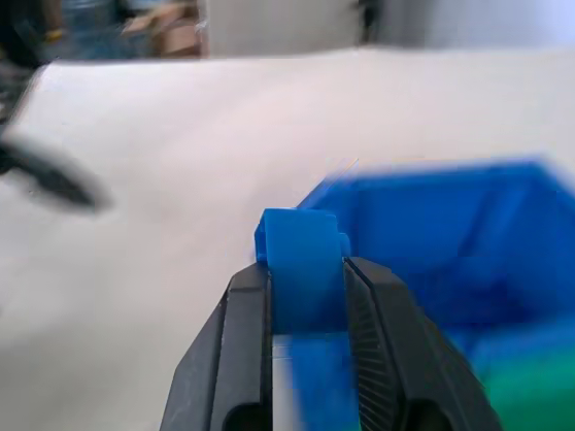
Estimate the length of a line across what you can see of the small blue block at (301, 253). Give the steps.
Physical size ≈ 3.0 cm
Opposite edges: (301, 209), (301, 332)
Size in the image = 332 − 209 = 123 px
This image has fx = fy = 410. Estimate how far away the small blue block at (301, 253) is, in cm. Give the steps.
Distance from the camera = focal length × physical size ÷ size in the image = 410 × 3.0 ÷ 123 = 10.0 cm
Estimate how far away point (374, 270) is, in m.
0.088
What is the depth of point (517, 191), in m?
0.244
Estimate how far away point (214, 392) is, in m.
0.060
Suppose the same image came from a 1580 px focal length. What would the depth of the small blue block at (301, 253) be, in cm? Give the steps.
Distance from the camera = focal length × physical size ÷ size in the image = 1580 × 3.0 ÷ 123 = 38.5 cm
